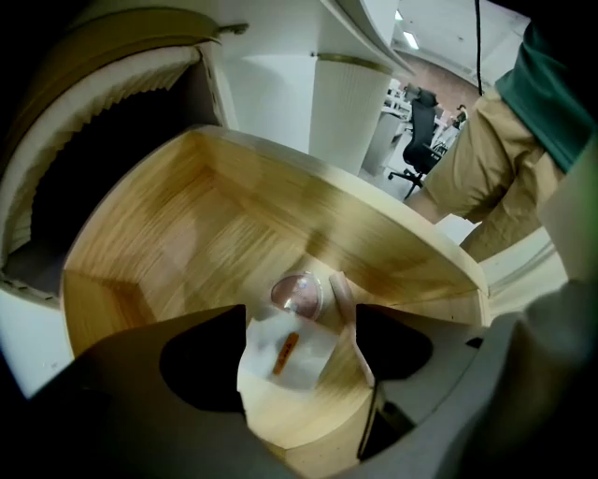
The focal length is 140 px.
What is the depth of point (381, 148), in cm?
120.0
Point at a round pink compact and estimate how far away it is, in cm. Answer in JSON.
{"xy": [296, 295], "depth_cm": 13.2}
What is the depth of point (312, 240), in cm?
12.2
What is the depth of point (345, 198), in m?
0.067
